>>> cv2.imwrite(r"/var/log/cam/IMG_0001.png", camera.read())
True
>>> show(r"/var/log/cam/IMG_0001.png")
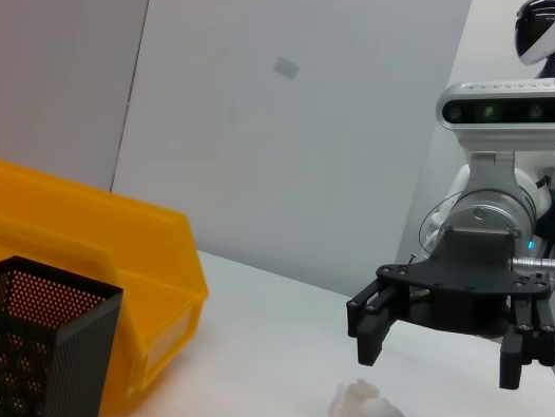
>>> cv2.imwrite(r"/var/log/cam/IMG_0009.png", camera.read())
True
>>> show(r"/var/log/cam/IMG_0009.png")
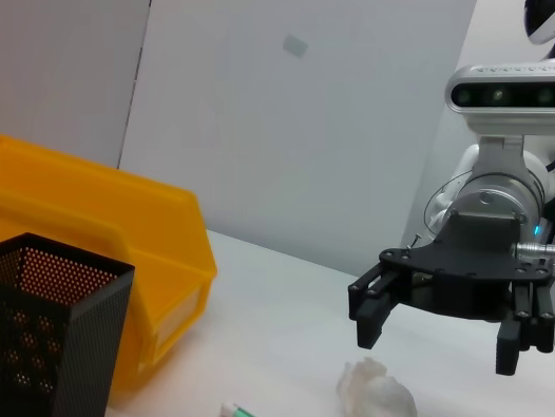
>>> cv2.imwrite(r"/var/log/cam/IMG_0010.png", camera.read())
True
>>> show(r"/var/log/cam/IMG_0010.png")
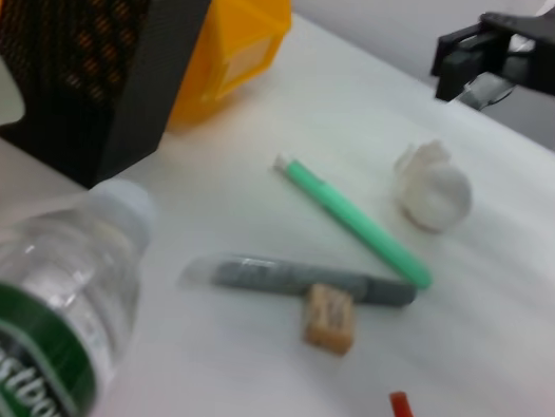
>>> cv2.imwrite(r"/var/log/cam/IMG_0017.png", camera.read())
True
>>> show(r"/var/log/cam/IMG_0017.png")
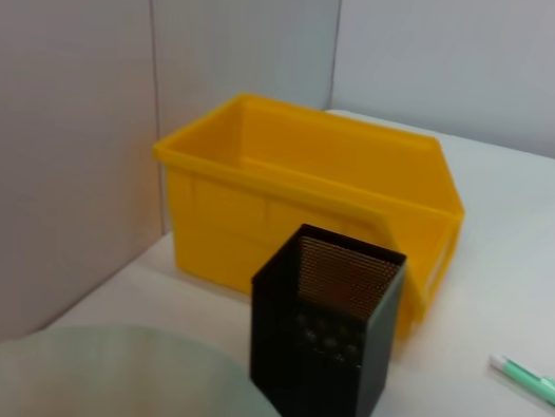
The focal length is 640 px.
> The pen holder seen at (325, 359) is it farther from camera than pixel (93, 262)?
no
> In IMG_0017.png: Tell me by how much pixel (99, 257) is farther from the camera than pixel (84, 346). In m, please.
Around 0.123 meters, I think.
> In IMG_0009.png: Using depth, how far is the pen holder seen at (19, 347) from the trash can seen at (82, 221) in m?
0.104 meters
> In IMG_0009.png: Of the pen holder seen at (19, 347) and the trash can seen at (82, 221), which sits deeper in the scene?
The trash can is deeper.
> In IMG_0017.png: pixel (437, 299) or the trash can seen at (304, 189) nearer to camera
Going with the trash can seen at (304, 189).
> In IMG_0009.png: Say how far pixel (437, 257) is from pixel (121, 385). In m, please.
They're about 0.224 meters apart.
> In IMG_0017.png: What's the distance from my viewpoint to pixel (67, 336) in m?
It's 0.388 meters away.
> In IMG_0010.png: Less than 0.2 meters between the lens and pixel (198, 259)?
no
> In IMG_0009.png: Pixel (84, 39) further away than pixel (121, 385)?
yes
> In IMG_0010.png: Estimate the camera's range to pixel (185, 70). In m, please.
I'd say 0.352 meters.
